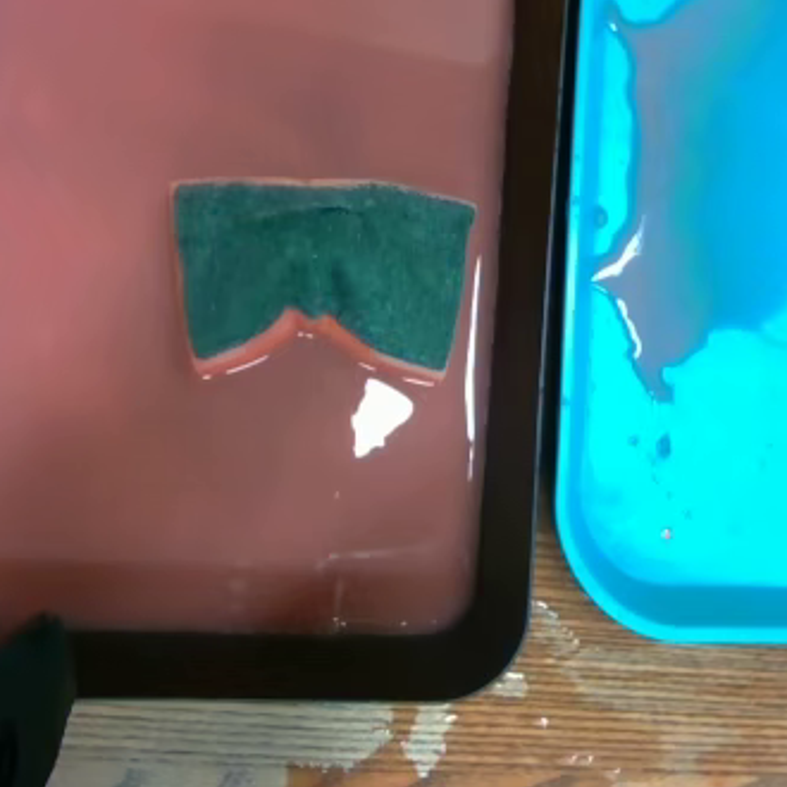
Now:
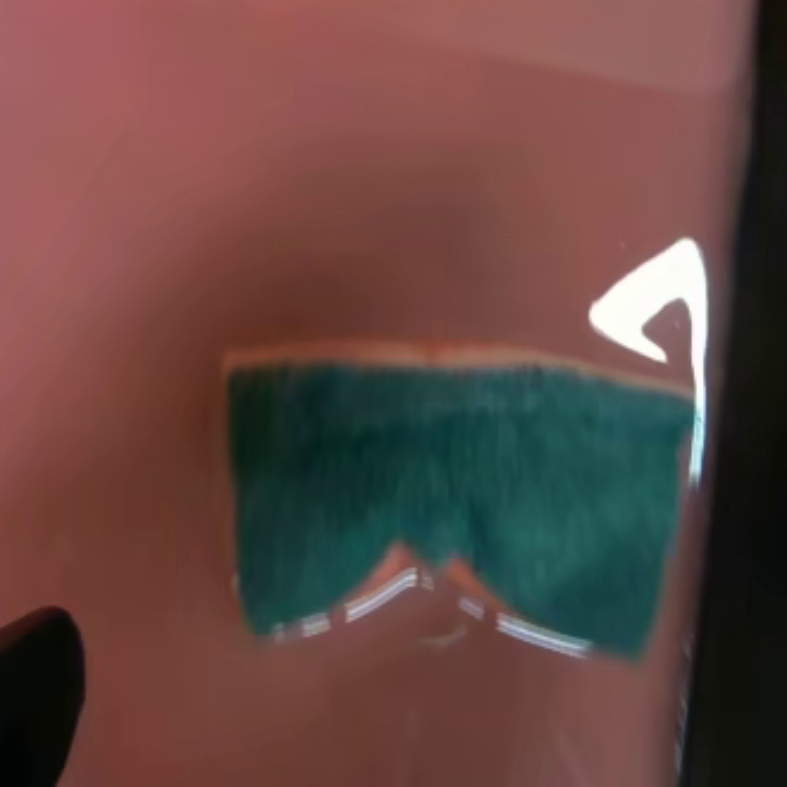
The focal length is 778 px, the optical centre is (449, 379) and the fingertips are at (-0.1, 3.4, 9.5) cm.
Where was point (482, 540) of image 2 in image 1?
[339, 285]
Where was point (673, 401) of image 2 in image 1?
[460, 206]
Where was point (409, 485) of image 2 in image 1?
[292, 250]
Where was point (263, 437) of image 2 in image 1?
[198, 226]
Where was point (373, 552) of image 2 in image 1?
[272, 297]
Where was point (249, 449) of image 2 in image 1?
[189, 234]
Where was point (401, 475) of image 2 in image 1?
[288, 244]
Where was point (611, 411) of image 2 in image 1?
[419, 210]
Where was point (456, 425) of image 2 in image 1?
[322, 215]
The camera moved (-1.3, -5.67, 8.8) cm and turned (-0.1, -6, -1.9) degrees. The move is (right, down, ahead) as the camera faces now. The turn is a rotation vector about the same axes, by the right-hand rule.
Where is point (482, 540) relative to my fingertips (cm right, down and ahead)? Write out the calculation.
In image 1: (339, 285)
Lens distortion: small
Without the rotation = (339, 285) rotated by (0.1, 6, 1.9) degrees = (424, 282)
Disparity in y = 282 - 540 = -258 px
Pixels from centre = 282 - 379 = -97 px
Depth = (focal length * move down - pixels from centre * move ahead) / disparity = (778 * (-5.67) - (-97) * 8.8) / (-258) = (-4411.26 - (-853.6)) / (-258) = -3557.66 / (-258) = 13.8 cm
Right of the camera = (x - centre x) * depth / focal length = (482 - 449) * 13.8 / 778 = 0.6 cm
Down from the camera = (y - centre y) * depth / focal length = (540 - 379) * 13.8 / 778 = 2.9 cm
From the fingertips = (right, down, depth) - fingertips = (0.6, 2.9, 13.8) - (-0.1, 3.4, 9.5) = (0.7, -0.5, 4.3) cm
Between the fingers? no
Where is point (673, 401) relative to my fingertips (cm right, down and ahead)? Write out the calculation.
In image 1: (460, 206)
Lens distortion: small
Without the rotation = (460, 206) rotated by (0.1, 6, 1.9) degrees = (548, 205)
Disparity in y = 205 - 401 = -196 px
Pixels from centre = 205 - 379 = -174 px
Depth = (focal length * move down - pixels from centre * move ahead) / disparity = (778 * (-5.67) - (-174) * 8.8) / (-196) = (-4411.26 - (-1531.2)) / (-196) = -2880.06 / (-196) = 14.7 cm
Right of the camera = (x - centre x) * depth / focal length = (673 - 449) * 14.7 / 778 = 4.2 cm
Down from the camera = (y - centre y) * depth / focal length = (401 - 379) * 14.7 / 778 = 0.4 cm
From the fingertips = (right, down, depth) - fingertips = (4.2, 0.4, 14.7) - (-0.1, 3.4, 9.5) = (4.3, -3.0, 5.2) cm
Between the fingers? no
